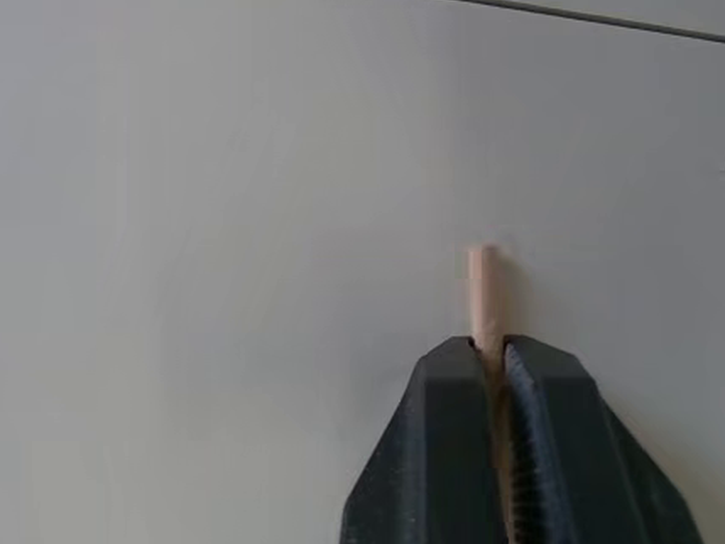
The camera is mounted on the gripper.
**Question:** Say the depth of the chopstick at (x=480, y=289). Roughly is fine.
**Answer:** About 10 cm

**Question:** I want to know how far the spot at pixel (x=315, y=240) is from the camera. Roughly is fine.
**Answer:** About 10 cm

**Question:** From where this photo was taken, how far away is the spot at pixel (x=244, y=391)? Roughly is fine.
**Answer:** About 10 cm

**Question:** How far back from the lens is the spot at pixel (x=276, y=306)? Roughly is fine.
**Answer:** About 10 cm

**Question:** How far off is the spot at pixel (x=261, y=26) from whoever took this picture? Roughly is fine.
**Answer:** About 11 cm

